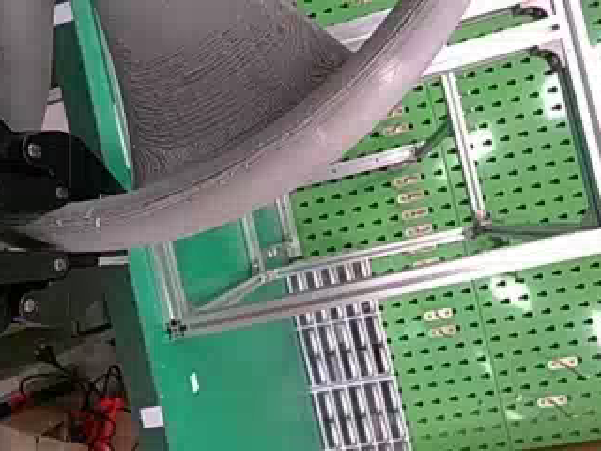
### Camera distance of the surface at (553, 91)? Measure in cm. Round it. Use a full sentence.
In this image, the depth of the surface at (553, 91) is roughly 114 centimeters.

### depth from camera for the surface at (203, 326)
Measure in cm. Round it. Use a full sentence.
The surface at (203, 326) appears at a camera distance of 40 centimeters.

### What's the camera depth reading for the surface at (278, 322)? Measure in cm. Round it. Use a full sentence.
The distance from the camera to the surface at (278, 322) is 92 centimeters.

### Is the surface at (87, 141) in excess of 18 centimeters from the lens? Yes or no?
Yes.

